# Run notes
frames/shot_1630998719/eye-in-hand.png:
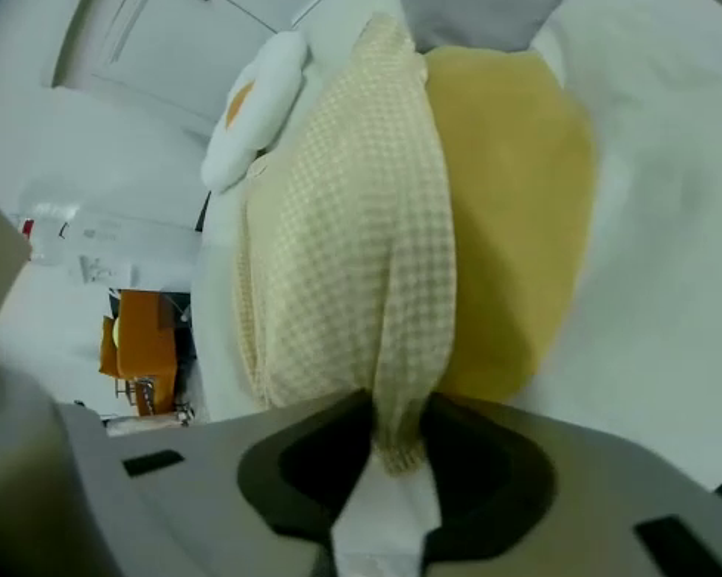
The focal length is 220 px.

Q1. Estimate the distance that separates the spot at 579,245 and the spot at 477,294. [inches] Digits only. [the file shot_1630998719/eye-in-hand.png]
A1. 2.2

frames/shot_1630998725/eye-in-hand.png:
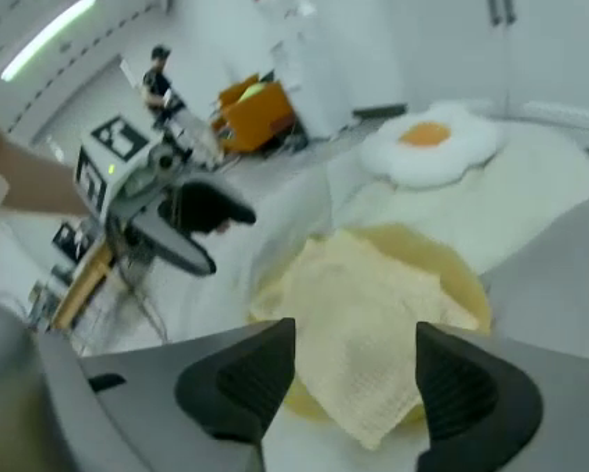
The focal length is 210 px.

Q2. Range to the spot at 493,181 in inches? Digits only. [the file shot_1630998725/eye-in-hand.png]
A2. 10.2

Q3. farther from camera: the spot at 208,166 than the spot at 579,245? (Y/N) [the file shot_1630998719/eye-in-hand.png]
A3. Y.

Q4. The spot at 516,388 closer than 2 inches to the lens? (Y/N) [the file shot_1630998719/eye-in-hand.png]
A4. N.

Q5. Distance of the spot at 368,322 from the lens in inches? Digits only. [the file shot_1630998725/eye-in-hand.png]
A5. 8.5

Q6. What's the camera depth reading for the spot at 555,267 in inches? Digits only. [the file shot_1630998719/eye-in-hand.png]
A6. 3.1

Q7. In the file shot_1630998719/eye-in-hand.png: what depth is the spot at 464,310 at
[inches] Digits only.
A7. 4.1

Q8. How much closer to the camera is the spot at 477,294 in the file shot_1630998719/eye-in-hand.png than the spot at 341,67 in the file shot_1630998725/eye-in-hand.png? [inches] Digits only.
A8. 41.8

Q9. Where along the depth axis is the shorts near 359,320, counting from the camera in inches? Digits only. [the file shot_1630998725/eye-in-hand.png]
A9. 8.8

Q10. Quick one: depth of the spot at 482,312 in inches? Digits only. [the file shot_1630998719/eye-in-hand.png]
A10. 3.9

